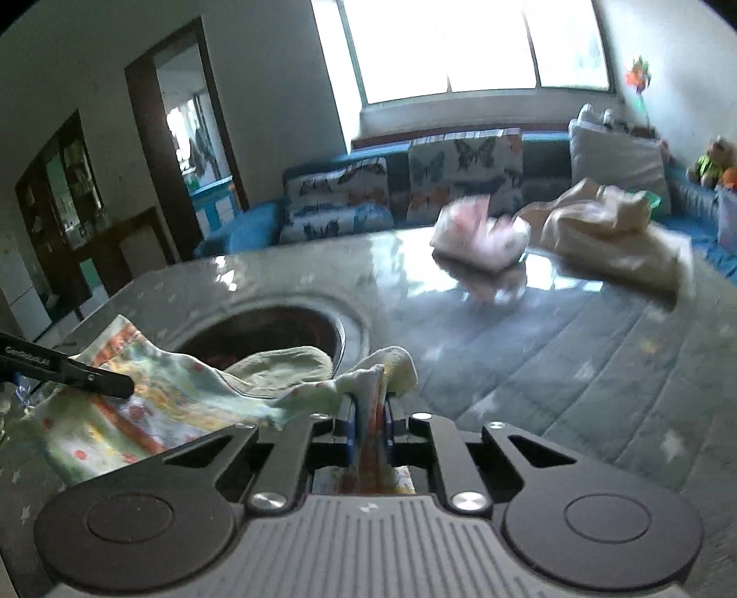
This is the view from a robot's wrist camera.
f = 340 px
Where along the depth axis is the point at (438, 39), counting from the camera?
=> 6.6ft.
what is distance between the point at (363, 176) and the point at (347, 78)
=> 3.3ft.
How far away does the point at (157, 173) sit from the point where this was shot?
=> 7.7ft.
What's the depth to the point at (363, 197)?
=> 6.0ft.
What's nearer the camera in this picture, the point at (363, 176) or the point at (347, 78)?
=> The point at (363, 176).
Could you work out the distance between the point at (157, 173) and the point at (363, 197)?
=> 6.4ft.
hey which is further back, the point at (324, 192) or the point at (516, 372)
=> The point at (324, 192).
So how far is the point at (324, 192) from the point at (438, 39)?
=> 5.6ft.
